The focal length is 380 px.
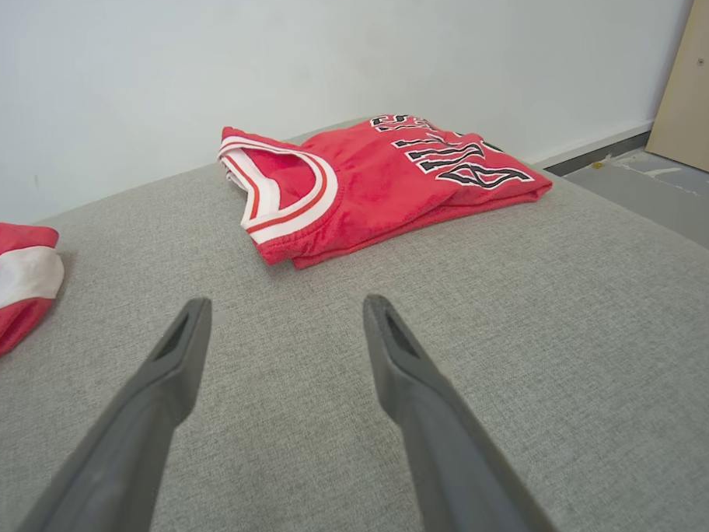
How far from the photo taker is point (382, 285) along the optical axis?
229 mm

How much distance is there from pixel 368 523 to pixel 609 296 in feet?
0.544

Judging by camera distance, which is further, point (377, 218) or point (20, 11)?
point (20, 11)

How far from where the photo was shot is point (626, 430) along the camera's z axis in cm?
15.9

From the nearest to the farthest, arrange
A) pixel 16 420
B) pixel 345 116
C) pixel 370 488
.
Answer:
pixel 370 488 < pixel 16 420 < pixel 345 116

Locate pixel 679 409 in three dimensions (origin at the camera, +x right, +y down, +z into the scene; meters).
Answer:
(0.131, 0.058, 0.164)

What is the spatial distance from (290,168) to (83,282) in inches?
6.92

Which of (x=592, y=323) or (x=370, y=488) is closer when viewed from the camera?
(x=370, y=488)

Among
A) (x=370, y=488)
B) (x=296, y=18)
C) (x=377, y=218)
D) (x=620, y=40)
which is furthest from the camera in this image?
(x=620, y=40)

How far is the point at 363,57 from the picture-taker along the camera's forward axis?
0.651 meters

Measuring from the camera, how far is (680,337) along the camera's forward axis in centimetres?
19.0

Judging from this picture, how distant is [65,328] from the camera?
0.705ft

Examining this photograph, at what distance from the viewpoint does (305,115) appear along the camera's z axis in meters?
0.651

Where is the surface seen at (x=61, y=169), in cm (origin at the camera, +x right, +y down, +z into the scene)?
(-43.6, -14.7, 52.3)

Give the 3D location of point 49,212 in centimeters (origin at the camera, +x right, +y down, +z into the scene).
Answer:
(-47.5, -8.7, 54.1)

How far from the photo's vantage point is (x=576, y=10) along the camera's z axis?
2.571 ft

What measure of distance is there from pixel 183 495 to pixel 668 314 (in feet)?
0.787

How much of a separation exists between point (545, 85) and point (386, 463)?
2.915ft

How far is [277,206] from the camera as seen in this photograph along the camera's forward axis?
0.791 feet

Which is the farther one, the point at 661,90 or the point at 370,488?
the point at 661,90

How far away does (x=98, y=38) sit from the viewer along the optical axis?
1.578 ft

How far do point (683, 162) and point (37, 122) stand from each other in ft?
4.196

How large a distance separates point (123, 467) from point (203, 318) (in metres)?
0.046
